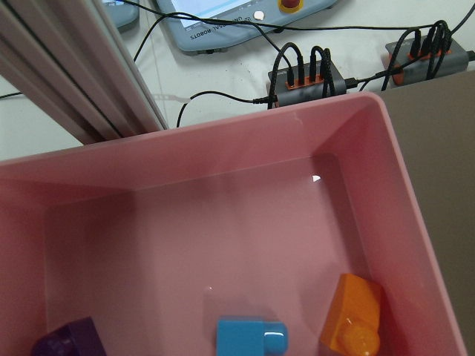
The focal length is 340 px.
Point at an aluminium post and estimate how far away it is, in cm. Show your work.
Position in the image: (82, 81)
Opposite edges: (25, 94), (121, 43)
Size in pixels = √((121 − 25)² + (94 − 43)²) = 109 px
Actual size ≈ 6.4 cm
Depth = focal length × actual size ÷ size in pixels = 340 × 6.4 ÷ 109 = 20.0 cm
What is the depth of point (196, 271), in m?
0.323
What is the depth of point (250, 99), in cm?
50.2
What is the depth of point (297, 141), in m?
0.312
